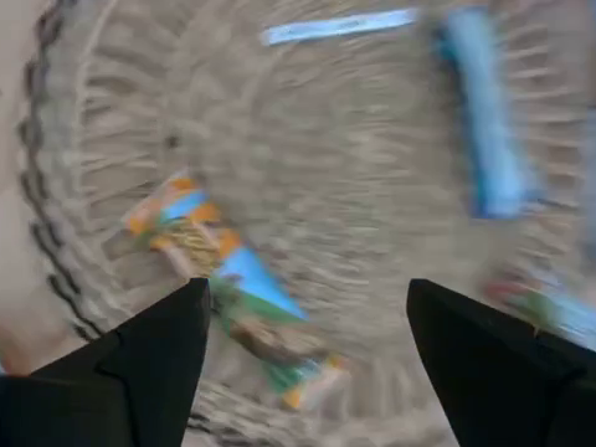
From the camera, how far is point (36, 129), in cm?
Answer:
19 centimeters
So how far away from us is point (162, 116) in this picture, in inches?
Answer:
8 inches
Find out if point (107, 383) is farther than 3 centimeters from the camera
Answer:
Yes
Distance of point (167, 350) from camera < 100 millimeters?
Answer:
Yes
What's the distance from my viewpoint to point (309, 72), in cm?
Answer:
23 centimeters
